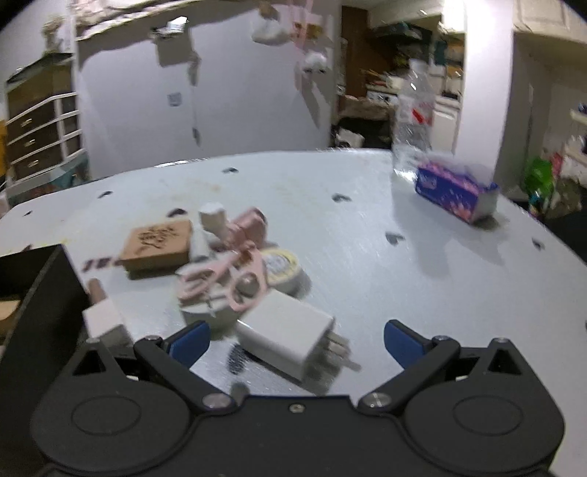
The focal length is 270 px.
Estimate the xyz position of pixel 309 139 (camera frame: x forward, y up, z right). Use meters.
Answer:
(1.124, 0.503, 0.044)

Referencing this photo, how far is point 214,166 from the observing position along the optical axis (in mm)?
505

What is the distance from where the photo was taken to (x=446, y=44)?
1784mm

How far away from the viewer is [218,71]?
34.52 inches

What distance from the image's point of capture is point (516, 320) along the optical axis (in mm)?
193

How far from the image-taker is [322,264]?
261 millimetres

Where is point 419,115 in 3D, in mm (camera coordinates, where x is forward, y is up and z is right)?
(397, 241, 206)

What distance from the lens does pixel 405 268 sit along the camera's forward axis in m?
0.26

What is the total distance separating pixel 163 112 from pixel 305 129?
61.7cm

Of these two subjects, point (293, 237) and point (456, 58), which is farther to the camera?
point (456, 58)

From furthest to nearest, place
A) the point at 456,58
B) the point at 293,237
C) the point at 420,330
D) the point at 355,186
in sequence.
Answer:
the point at 456,58 → the point at 355,186 → the point at 293,237 → the point at 420,330

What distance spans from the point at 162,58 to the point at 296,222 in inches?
40.61

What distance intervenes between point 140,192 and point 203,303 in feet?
1.12

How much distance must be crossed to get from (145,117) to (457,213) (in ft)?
3.81

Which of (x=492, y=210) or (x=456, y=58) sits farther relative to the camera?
(x=456, y=58)

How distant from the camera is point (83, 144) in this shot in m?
0.87

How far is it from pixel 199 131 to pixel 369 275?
1046mm

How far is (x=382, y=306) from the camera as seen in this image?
0.22 meters

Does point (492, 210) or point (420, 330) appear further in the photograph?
point (492, 210)

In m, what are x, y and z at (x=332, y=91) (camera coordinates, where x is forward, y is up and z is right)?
(1.014, 0.698, 0.140)

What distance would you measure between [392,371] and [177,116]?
116.7cm

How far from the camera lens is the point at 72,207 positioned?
383 millimetres

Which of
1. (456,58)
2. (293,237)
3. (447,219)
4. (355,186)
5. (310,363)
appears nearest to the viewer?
(310,363)
